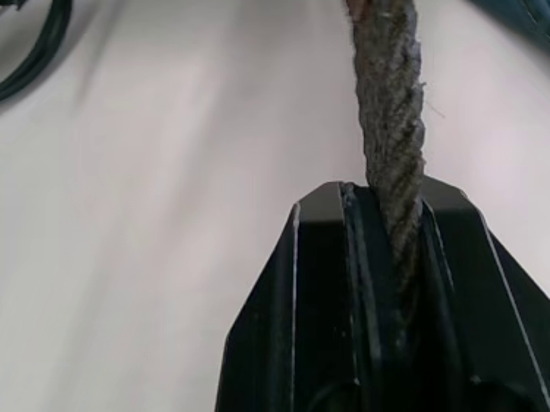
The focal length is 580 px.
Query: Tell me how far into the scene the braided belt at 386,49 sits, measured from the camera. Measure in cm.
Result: 7 centimeters
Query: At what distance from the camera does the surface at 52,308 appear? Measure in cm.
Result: 23 centimeters
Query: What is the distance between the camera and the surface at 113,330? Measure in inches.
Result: 9 inches
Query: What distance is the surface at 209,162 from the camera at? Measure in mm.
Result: 242 millimeters
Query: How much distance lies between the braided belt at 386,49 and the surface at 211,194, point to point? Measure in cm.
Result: 17 centimeters
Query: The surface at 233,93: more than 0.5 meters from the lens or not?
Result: no
